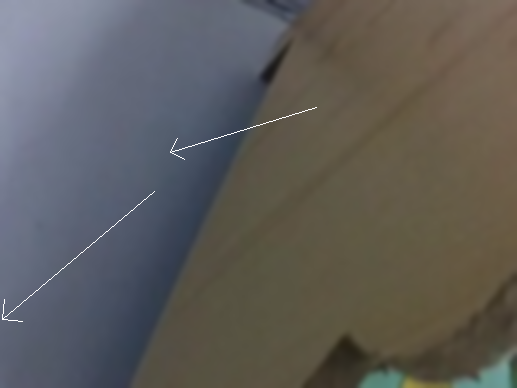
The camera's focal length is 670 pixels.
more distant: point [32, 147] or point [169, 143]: point [169, 143]
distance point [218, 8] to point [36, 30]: 14.5 centimeters
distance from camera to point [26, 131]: 33.5 centimeters
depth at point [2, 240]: 29.9 centimeters
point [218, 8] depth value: 47.2 centimeters
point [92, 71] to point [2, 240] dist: 12.5 centimeters
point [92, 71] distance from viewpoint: 38.1 centimeters
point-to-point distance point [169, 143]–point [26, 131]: 8.5 centimeters
